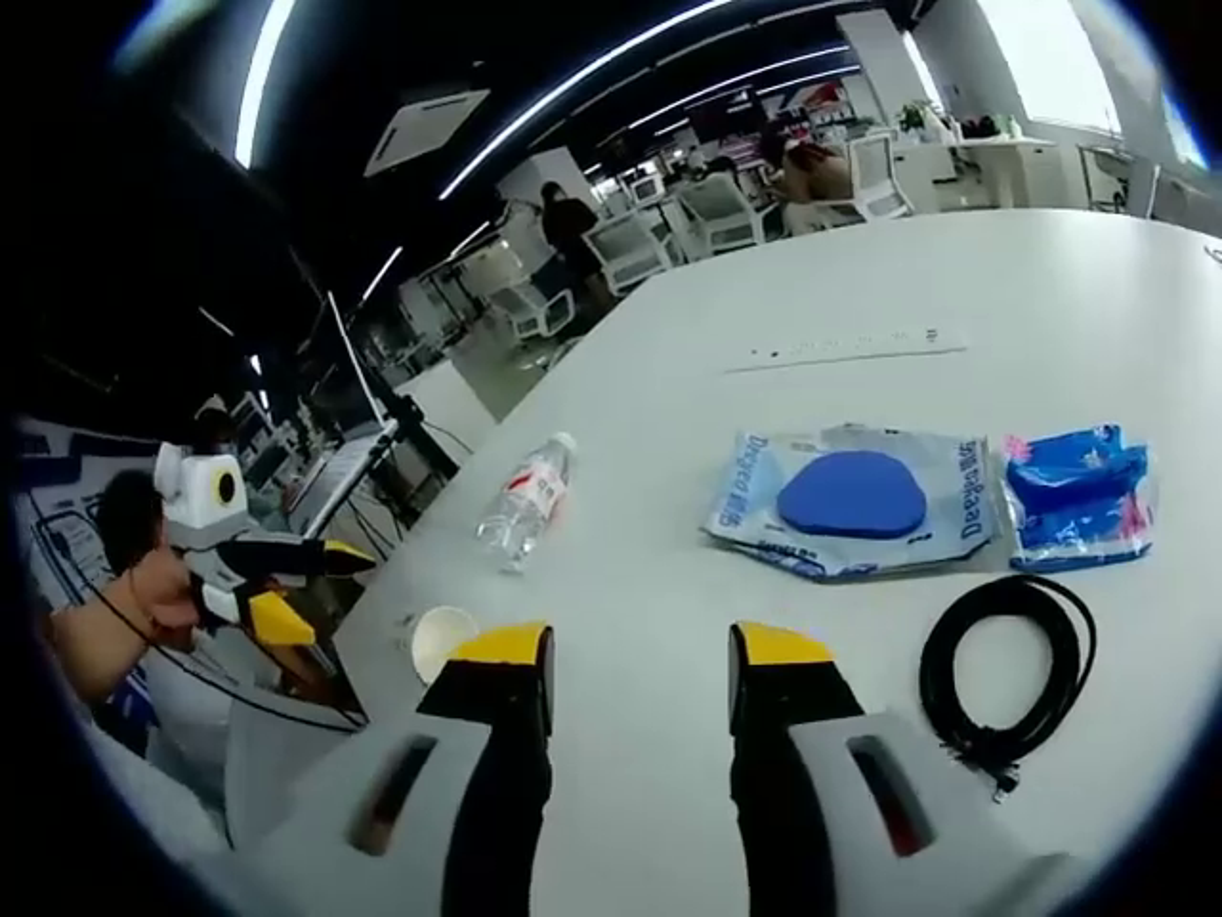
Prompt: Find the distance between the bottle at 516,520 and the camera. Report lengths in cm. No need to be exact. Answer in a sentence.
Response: The bottle at 516,520 has a depth from the camera of 38 centimeters.

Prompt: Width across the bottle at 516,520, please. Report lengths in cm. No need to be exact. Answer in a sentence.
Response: Edge to edge, the bottle at 516,520 spans 6 centimeters.

